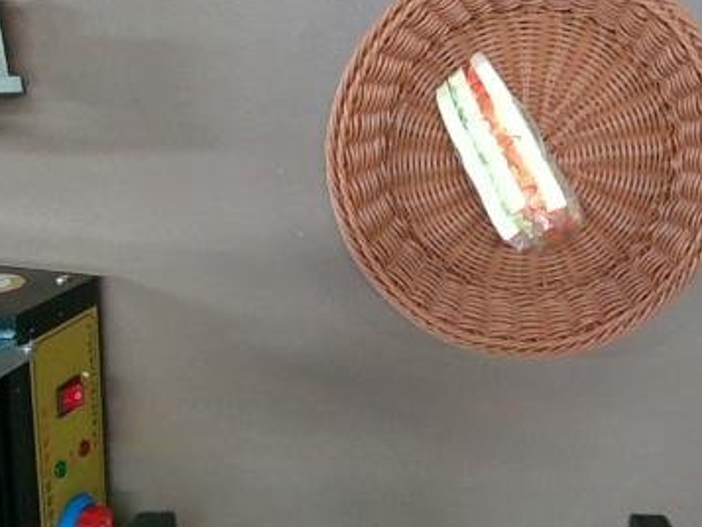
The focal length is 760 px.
please estimate depth for the sandwich at (506, 154)
Answer in a sentence. Answer: The depth of the sandwich at (506, 154) is 0.495 m.
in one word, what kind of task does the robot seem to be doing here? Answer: pick-and-place
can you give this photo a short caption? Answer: wrapped sandwich in a basket
Give me the depth of pixel (388, 345). Answer in a sentence. Answer: The camera depth at pixel (388, 345) is 0.650 m.
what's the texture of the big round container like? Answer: woven wicker
What distance is the round brown wicker basket at (402, 252) from the camera at? Answer in a sentence. Answer: The camera sees the round brown wicker basket at (402, 252) at a depth of 0.601 m.
